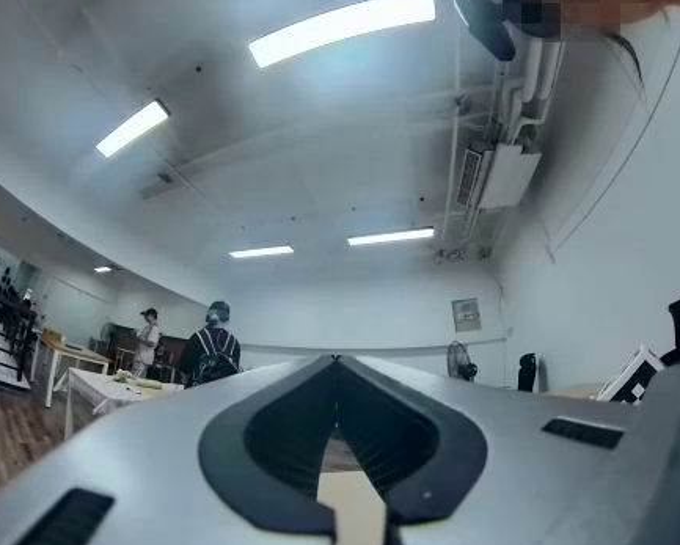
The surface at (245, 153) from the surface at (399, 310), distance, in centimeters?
Roughly 378.5 centimeters in a straight line.
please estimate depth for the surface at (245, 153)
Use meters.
I'd estimate 2.770 meters.
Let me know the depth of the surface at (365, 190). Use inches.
Roughly 135.4 inches from the viewpoint.
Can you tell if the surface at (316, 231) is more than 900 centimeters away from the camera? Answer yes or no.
no
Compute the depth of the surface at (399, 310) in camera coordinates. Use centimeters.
About 454.7 centimeters.
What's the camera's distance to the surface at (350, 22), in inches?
The camera is 38.4 inches from the surface at (350, 22).
